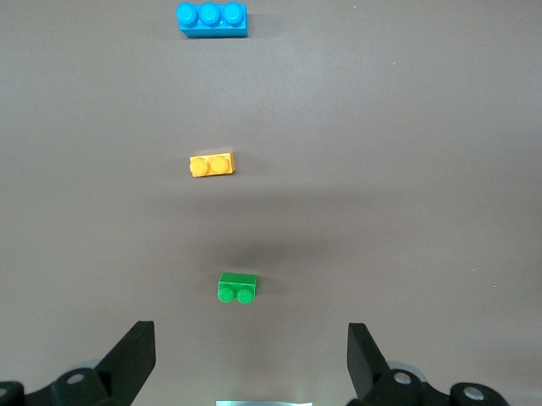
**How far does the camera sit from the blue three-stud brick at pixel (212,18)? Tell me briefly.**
The camera is 44 centimeters from the blue three-stud brick at pixel (212,18).

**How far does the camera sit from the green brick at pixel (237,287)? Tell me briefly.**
The camera is 55 centimeters from the green brick at pixel (237,287).

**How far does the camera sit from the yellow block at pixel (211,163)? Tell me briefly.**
The camera is 51 centimeters from the yellow block at pixel (211,163).

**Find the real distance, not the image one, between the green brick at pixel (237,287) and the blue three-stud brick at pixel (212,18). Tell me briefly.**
Just about 41 centimeters.

